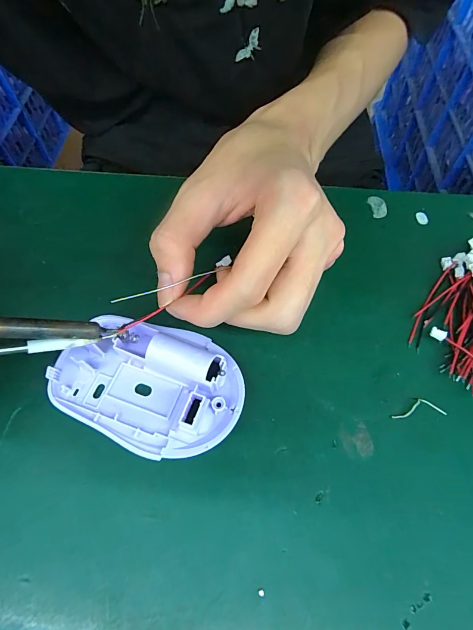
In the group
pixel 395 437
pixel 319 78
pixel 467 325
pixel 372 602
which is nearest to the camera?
pixel 372 602

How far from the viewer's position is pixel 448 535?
142 millimetres

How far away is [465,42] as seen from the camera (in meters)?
0.458

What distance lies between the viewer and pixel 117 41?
24.3 cm

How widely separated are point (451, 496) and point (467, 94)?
53.2 centimetres

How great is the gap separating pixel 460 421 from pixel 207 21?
0.283 metres

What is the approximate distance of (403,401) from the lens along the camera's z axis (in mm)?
166

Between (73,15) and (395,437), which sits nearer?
(395,437)

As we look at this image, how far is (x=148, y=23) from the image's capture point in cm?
22.3

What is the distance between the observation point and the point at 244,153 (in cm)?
16.5

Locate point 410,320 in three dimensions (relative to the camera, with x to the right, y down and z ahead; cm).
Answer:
(9.7, 0.3, 18.7)

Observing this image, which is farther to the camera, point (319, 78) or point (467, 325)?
point (319, 78)

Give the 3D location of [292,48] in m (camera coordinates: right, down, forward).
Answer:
(0.041, -0.195, 0.245)

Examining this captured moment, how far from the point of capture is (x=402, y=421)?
16.1 cm

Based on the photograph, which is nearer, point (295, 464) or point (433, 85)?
point (295, 464)

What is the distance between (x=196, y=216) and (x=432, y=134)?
555 millimetres

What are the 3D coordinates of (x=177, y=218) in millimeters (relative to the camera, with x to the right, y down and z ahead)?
(-28, -45, 156)

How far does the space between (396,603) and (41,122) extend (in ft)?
2.827

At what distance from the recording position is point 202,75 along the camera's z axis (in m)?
0.254

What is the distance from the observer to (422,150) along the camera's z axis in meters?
0.565

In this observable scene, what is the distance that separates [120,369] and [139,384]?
0.043 ft

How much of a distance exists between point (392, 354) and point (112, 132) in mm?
317

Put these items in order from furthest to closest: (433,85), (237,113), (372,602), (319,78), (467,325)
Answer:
(433,85) > (237,113) > (319,78) > (467,325) > (372,602)
